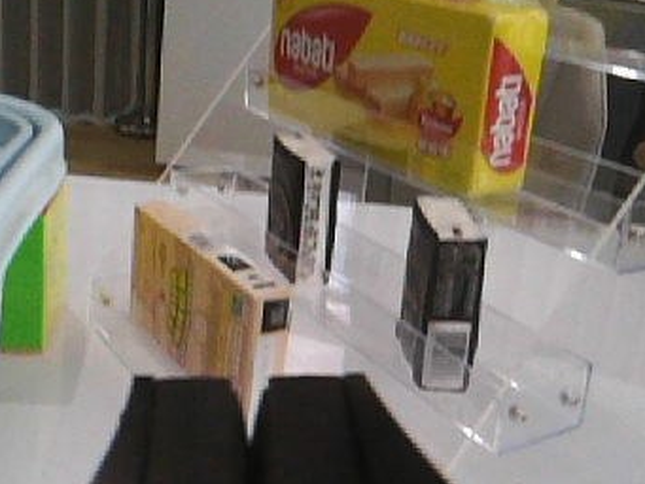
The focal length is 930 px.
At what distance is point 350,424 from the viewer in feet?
0.344

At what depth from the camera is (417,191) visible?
55.1 cm

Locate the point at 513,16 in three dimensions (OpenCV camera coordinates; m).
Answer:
(0.090, -0.108, 0.450)

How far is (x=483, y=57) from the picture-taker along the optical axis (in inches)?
17.92

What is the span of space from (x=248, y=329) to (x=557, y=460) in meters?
0.188

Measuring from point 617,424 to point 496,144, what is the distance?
0.209m

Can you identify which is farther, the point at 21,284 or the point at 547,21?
the point at 21,284

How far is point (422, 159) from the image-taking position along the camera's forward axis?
1.640 ft

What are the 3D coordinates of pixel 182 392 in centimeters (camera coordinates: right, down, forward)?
(-1.6, 1.7, 10.7)

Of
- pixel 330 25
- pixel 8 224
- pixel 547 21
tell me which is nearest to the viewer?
pixel 8 224

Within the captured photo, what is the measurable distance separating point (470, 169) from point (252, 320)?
0.134 m

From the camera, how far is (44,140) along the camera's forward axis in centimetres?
34.9

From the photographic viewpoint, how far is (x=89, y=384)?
545 mm

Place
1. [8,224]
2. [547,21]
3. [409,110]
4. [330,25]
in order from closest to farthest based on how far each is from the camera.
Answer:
1. [8,224]
2. [547,21]
3. [409,110]
4. [330,25]

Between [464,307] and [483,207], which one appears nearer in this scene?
[464,307]

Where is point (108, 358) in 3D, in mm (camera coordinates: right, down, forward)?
(-133, 73, 576)

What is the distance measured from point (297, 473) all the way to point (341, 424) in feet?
0.036

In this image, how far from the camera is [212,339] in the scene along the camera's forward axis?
20.52 inches

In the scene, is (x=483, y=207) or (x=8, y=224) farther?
(x=483, y=207)

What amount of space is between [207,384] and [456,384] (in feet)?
1.061

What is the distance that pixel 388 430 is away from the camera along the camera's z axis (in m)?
0.101

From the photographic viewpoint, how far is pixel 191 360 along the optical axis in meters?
0.543

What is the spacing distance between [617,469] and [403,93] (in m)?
0.236
